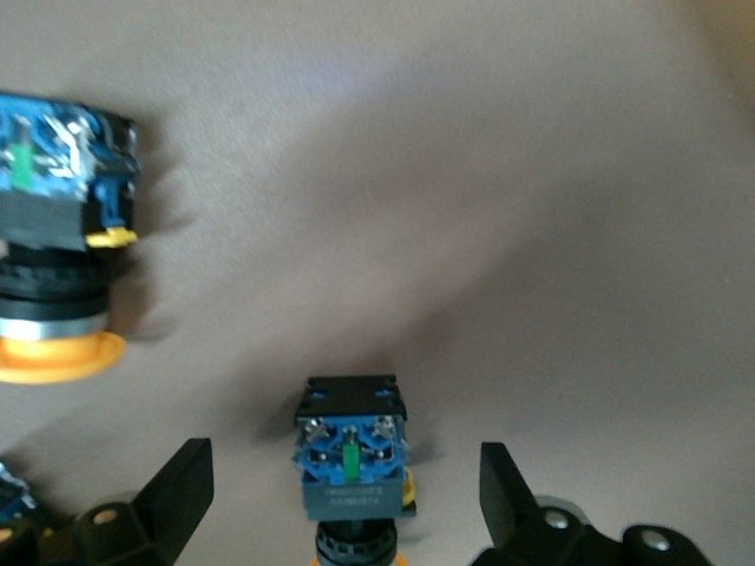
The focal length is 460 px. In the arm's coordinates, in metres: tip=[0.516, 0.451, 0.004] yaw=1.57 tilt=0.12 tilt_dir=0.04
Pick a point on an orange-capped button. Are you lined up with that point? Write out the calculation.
Orange-capped button: at (352, 461)
Going straight down, the gripper lands at: (350, 450)
Error right in the image ≈ 0.002 m
Error up in the image ≈ 0.009 m (measured parallel to the ground, though from here the point appears below the landing spot)
Image right, in the arm's axes = (cos(yaw), sin(yaw)) = (cos(1.57), sin(1.57)) = (0.001, 1.000)
Image up, in the arm's axes = (-sin(yaw), cos(yaw)) = (-1.000, 0.001)
Move = error right × image right + error up × image up = 0.002 × (0.001, 1.000) + 0.009 × (-1.000, 0.001) = (-0.009, 0.002) m
Goal = tip + move = (0.516, 0.451) + (-0.009, 0.002) = (0.507, 0.453) m
Length of the move = √((-0.009)² + 0.002²) = 0.009 m
Lined up (within 0.02 m)? 0.009 < 0.02, so yes
